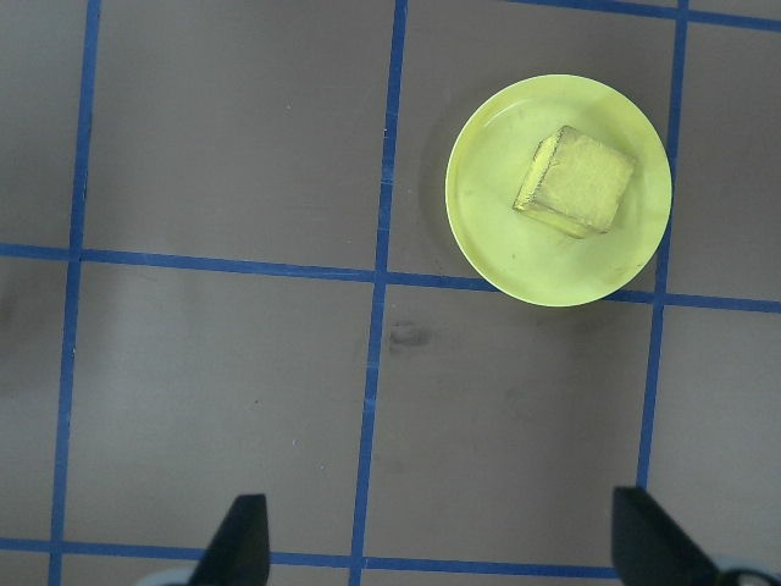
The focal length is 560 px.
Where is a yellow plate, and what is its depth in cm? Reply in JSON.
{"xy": [543, 267], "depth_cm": 46.7}
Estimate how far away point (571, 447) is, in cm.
47.9
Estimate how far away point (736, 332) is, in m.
0.484
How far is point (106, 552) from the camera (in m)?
0.458
